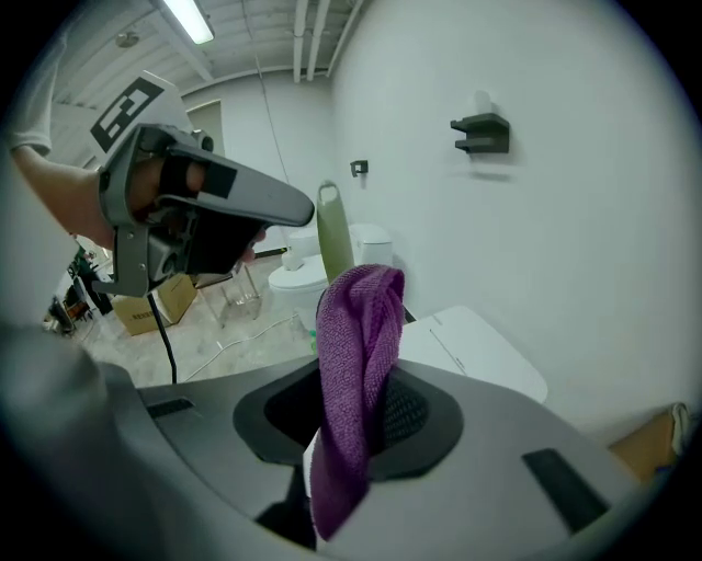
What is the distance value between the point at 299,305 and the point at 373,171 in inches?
40.98

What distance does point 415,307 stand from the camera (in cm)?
100.2

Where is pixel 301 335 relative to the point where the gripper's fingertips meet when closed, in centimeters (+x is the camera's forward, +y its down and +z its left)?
(95.1, 32.8, 34.6)

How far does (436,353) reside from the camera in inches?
15.43

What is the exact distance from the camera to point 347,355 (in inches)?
3.08

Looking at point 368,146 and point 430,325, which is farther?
point 368,146

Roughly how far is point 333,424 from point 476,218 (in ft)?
2.12

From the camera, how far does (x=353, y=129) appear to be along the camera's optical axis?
1157 mm

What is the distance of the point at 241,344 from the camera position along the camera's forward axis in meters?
0.99

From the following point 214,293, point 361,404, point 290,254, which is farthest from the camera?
point 214,293

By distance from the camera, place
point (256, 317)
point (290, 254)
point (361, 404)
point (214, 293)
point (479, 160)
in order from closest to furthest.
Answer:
point (361, 404) < point (479, 160) < point (290, 254) < point (256, 317) < point (214, 293)

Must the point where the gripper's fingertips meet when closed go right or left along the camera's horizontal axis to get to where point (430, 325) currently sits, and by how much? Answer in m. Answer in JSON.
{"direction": "right", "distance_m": 0.242}

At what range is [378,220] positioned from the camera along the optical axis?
119.1cm

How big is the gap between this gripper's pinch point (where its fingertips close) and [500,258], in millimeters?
569

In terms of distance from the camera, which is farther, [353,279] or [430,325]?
[430,325]

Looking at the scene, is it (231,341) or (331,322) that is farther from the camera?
(231,341)

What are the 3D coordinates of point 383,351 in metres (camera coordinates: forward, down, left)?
(0.081, 0.037, -0.015)

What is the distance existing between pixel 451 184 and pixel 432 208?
0.15m

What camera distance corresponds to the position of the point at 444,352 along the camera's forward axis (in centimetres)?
38.9

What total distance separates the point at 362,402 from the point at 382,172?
3.913 feet

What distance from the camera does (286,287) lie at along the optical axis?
80.3cm

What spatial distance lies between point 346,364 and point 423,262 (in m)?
0.84

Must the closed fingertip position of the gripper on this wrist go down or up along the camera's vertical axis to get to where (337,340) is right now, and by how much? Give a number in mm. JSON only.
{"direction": "up", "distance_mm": 22}

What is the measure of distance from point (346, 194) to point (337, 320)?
1983 mm

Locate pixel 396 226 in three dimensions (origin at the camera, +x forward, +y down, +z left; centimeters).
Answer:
(99.3, -33.1, -26.7)

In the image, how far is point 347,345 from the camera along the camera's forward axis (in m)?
0.08

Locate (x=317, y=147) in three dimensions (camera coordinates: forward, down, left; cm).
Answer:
(171.4, -163.3, 44.5)
